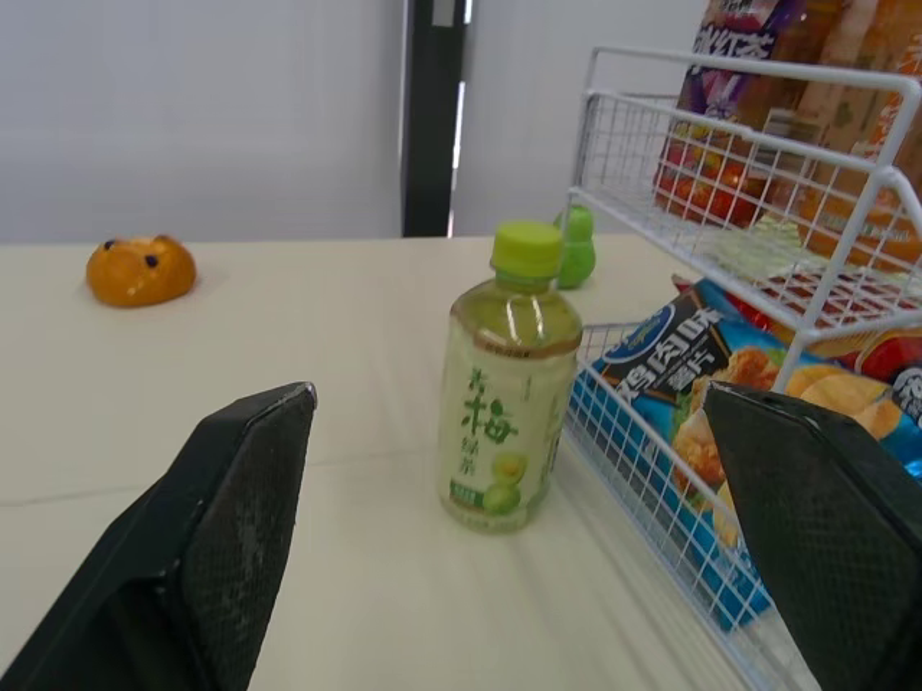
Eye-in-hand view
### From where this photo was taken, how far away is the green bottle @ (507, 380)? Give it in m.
0.250

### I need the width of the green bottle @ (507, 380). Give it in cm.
6.2

